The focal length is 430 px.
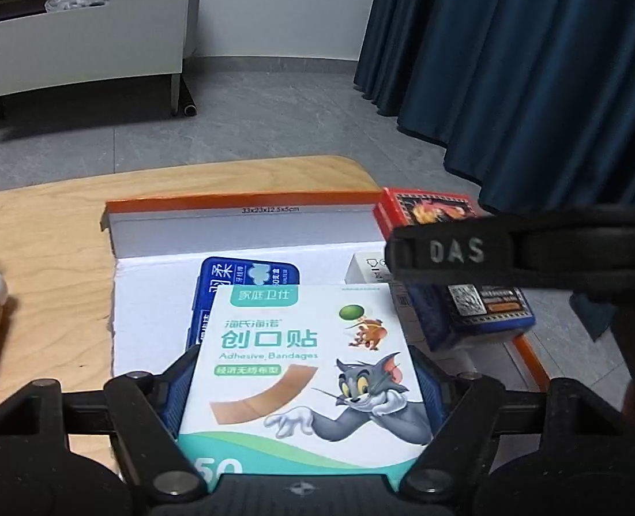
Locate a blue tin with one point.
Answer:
(250,277)

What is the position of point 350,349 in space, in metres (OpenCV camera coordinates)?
(0.010, 0.028, 0.129)

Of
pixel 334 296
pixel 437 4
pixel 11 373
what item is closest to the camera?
pixel 334 296

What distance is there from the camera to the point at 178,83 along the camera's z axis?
1.150m

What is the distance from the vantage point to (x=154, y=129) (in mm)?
1142

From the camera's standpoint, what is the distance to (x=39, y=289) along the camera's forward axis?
243mm

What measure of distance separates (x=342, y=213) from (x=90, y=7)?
0.944 m

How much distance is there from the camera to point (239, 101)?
4.430 feet

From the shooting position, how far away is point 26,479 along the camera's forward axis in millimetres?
50

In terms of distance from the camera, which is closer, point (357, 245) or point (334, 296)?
point (334, 296)

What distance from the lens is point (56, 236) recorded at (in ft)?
0.921

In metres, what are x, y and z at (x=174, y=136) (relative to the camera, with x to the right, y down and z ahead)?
(-0.401, -0.341, 1.131)

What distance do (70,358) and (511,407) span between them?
0.747ft

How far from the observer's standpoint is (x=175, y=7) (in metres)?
0.898

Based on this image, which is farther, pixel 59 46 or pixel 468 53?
pixel 468 53

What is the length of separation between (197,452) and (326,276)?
20.2 centimetres

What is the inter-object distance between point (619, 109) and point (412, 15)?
76.4 cm

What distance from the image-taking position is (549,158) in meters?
0.990
